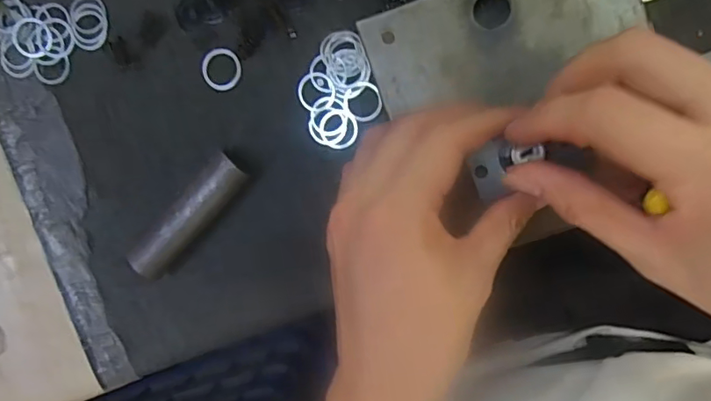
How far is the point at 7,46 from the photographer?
36.7 centimetres

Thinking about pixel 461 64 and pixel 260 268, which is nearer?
pixel 461 64

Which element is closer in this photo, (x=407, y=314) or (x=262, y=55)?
(x=407, y=314)

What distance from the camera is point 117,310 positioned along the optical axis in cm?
37.3

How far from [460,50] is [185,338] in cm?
25.5

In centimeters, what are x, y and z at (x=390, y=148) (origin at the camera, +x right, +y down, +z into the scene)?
(1.6, -2.5, 26.0)

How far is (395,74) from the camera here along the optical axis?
31.6 centimetres

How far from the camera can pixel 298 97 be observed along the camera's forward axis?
13.53 inches

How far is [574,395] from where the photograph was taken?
355 millimetres

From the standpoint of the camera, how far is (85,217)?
372 millimetres

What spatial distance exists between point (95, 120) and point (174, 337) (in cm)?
15.3

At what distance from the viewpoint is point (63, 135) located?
1.214 feet

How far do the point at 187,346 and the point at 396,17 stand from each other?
0.25 m

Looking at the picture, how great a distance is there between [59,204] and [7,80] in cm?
9.0

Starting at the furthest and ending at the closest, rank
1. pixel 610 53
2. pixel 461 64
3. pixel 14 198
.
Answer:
pixel 14 198, pixel 461 64, pixel 610 53

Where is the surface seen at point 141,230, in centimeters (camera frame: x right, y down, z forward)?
(-14.2, 2.0, 36.7)

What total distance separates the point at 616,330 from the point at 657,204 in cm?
26.7

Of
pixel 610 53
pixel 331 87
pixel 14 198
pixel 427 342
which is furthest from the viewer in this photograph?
pixel 14 198

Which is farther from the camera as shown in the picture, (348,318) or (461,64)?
(461,64)

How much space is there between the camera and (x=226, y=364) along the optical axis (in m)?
0.93

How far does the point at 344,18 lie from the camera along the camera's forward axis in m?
0.34

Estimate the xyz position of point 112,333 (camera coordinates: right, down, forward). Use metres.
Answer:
(-0.165, 0.091, 0.375)

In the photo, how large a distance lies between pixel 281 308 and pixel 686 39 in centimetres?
29.1
